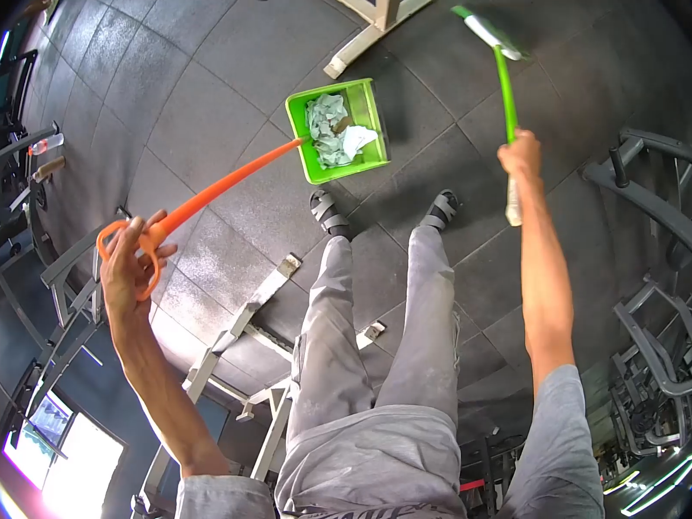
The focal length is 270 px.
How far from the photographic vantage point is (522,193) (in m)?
0.355

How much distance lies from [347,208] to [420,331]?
0.635 metres

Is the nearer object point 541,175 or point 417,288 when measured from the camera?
point 541,175

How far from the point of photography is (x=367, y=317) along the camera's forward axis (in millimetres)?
1351

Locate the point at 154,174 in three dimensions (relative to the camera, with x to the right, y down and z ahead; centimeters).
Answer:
(-94.4, -42.6, 102.3)

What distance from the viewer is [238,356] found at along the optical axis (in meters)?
1.660

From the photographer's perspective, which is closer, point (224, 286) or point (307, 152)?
point (307, 152)

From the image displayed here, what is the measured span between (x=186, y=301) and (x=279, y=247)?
856 millimetres

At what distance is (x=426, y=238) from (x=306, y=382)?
2.000ft

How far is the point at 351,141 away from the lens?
856 millimetres

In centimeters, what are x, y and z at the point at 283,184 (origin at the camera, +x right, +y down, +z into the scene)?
(-25.6, -30.5, 104.3)

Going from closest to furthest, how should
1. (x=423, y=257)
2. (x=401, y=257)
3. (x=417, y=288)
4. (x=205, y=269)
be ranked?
(x=417, y=288), (x=423, y=257), (x=401, y=257), (x=205, y=269)

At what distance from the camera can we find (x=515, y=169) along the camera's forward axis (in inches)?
14.38

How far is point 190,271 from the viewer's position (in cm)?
136.8

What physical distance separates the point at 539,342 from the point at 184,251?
1.521m

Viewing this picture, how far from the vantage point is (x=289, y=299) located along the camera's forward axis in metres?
1.335

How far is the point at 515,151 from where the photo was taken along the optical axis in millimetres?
364

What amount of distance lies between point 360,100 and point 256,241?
0.766 meters

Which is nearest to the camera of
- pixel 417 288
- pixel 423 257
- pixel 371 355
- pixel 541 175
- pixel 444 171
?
pixel 541 175

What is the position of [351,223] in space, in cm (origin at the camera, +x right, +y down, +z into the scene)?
(2.3, -14.4, 108.3)

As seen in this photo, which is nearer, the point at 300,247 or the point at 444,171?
the point at 444,171

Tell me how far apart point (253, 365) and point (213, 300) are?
58.9 centimetres

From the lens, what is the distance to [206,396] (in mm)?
2153
